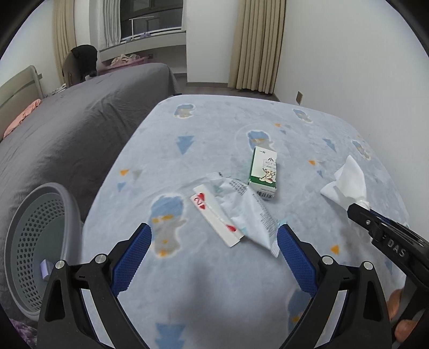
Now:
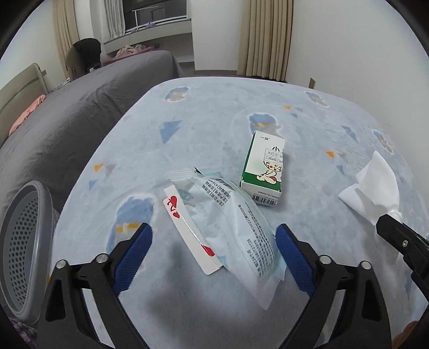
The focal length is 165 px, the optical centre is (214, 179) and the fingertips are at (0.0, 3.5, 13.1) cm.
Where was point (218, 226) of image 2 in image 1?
[240, 208]
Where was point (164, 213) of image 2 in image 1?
[192, 207]
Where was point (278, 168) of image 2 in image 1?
[273, 173]
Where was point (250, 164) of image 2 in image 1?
[254, 170]
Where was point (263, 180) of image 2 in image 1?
[264, 180]
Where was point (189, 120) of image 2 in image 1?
[200, 135]
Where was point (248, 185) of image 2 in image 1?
[253, 184]
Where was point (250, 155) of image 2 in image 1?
[253, 163]
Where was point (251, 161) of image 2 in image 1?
[254, 168]
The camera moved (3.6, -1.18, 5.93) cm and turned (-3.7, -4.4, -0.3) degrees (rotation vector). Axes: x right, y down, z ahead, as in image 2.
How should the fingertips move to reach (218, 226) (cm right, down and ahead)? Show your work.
Match in image 1: (240, 208)
Lens distortion: small
Corrected for the turn = (240, 208) rotated by (3.7, 4.4, 0.3) degrees = (253, 198)
Disparity in x = 253 - 218 = 35 px
Pixels from centre = 253 - 214 = 39 px
Depth = (focal length * move right - pixels from centre * move ahead) / disparity = (165 * 3.6 - 39 * 5.93) / 35 = (594 - 231.27) / 35 = 362.73 / 35 = 10.4 cm
Right of the camera = (x - centre x) * depth / focal length = (218 - 214) * 10.4 / 165 = 0.3 cm
Down from the camera = (y - centre y) * depth / focal length = (226 - 179) * 10.4 / 165 = 3.0 cm
Offset = (right, down, depth) - fingertips = (0.3, 3.0, 10.4) - (0.0, 3.5, 13.1) = (0.3, -0.5, -2.7) cm
Between the fingers? maybe
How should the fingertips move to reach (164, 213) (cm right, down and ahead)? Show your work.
Match in image 1: (192, 207)
Lens distortion: small
Corrected for the turn = (192, 207) rotated by (3.7, 4.4, 0.3) degrees = (205, 196)
Disparity in x = 205 - 164 = 41 px
Pixels from centre = 205 - 214 = -9 px
Depth = (focal length * move right - pixels from centre * move ahead) / disparity = (165 * 3.6 - (-9) * 5.93) / 41 = (594 - (-53.37)) / 41 = 647.37 / 41 = 15.8 cm
Right of the camera ≈ -5.1 cm
Down from the camera ≈ 3.4 cm
Offset = (right, down, depth) - fingertips = (-5.1, 3.4, 15.8) - (0.0, 3.5, 13.1) = (-5.1, -0.1, 2.7) cm
Between the fingers? no
